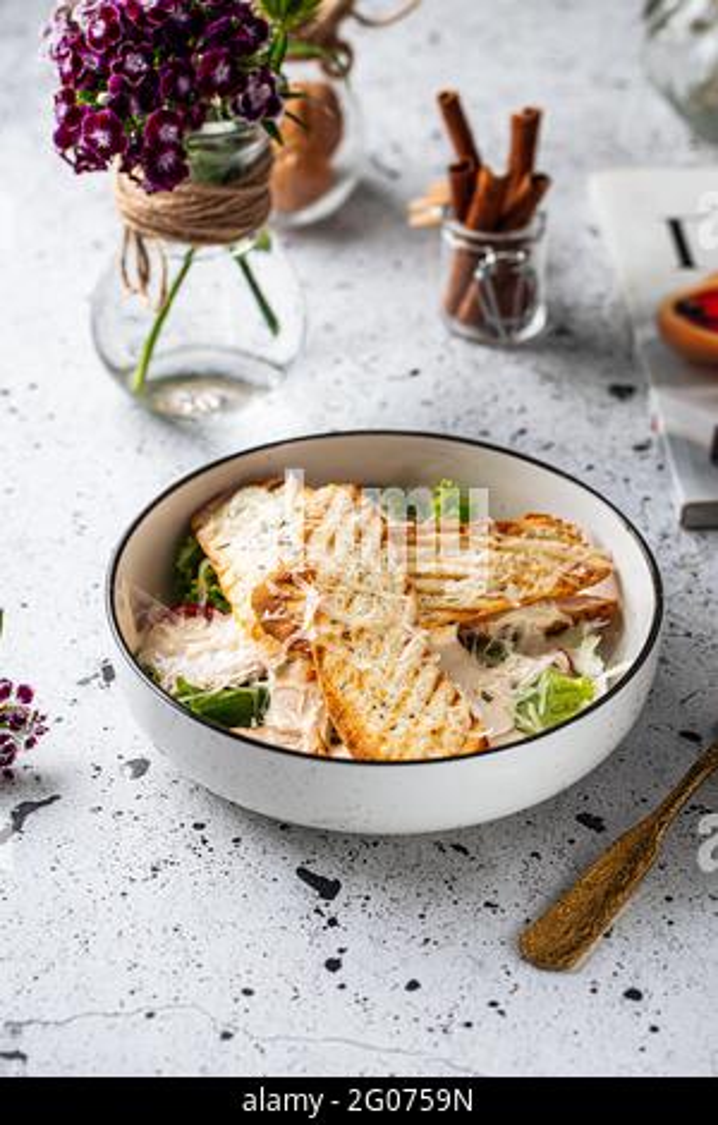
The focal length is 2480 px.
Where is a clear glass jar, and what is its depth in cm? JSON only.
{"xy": [204, 307], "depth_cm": 108.4}
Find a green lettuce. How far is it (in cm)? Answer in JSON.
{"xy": [226, 704], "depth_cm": 88.7}
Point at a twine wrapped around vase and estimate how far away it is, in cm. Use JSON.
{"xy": [187, 221], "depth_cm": 102.8}
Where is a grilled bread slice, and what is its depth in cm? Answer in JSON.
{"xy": [465, 573], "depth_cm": 92.7}
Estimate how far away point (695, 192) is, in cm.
126.6
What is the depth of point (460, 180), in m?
1.132
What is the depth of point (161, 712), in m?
0.857
